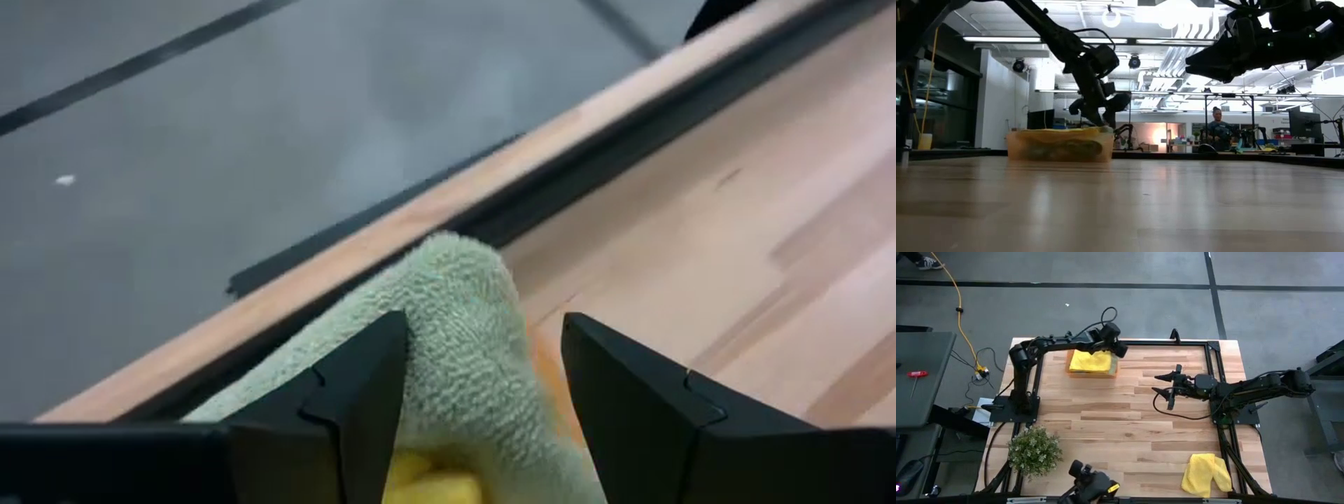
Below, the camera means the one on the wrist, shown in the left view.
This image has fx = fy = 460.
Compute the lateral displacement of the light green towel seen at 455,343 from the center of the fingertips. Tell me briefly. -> Should be 0.009 metres left.
